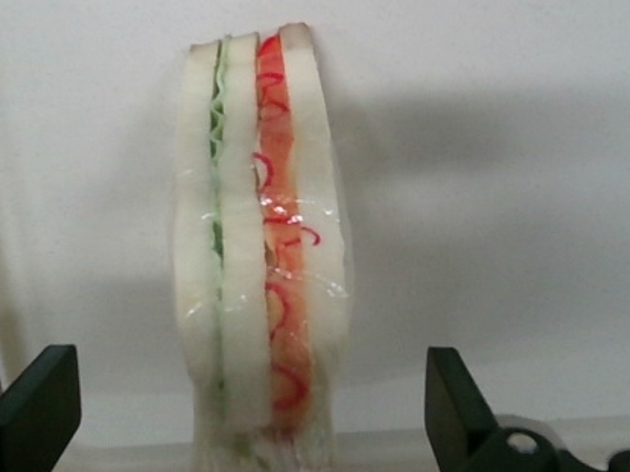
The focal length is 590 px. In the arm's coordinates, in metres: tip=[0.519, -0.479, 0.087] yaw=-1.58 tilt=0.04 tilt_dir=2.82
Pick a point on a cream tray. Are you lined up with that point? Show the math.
Cream tray: at (542, 69)
Where the gripper would land: (256, 355)
Error right in the image ≈ 0.105 m
Error up in the image ≈ 0.074 m
Image right, in the arm's axes = (cos(yaw), sin(yaw)) = (cos(-1.58), sin(-1.58)) = (-0.009, -1.000)
Image up, in the arm's axes = (-sin(yaw), cos(yaw)) = (1.000, -0.009)
Move = error right × image right + error up × image up = 0.105 × (-0.009, -1.000) + 0.074 × (1.000, -0.009) = (0.073, -0.106) m
Target = tip + move = (0.519, -0.479) + (0.073, -0.106) = (0.592, -0.585) m
Distance to move = √(0.073² + (-0.106)²) = 0.129 m
Lined up (within 0.02 m)? 0.129 ≥ 0.02, so no
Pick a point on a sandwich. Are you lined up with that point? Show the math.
Sandwich: at (260, 250)
Where the gripper would land: (256, 355)
Error right in the image ≈ 0.002 m
Error up in the image ≈ 0.031 m
Image right, in the arm's axes = (cos(yaw), sin(yaw)) = (cos(-1.58), sin(-1.58)) = (-0.009, -1.000)
Image up, in the arm's axes = (-sin(yaw), cos(yaw)) = (1.000, -0.009)
Move = error right × image right + error up × image up = 0.002 × (-0.009, -1.000) + 0.031 × (1.000, -0.009) = (0.031, -0.002) m
Target = tip + move = (0.519, -0.479) + (0.031, -0.002) = (0.550, -0.481) m
Distance to move = √(0.031² + (-0.002)²) = 0.031 m
Lined up (within 0.02 m)? 0.031 ≥ 0.02, so no
